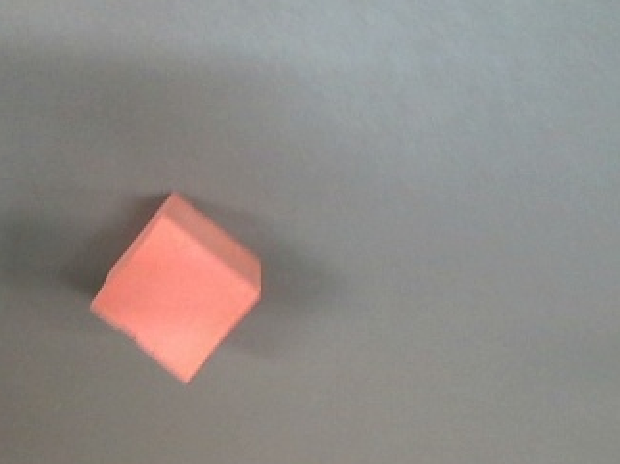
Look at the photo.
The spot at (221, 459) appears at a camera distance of 45 centimeters.
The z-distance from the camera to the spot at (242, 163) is 40 centimeters.
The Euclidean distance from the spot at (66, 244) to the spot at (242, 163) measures 11 centimeters.
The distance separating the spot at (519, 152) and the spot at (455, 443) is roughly 18 centimeters.
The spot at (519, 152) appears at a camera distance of 41 centimeters.
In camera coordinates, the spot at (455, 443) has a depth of 45 centimeters.
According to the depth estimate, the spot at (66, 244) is 41 centimeters from the camera.
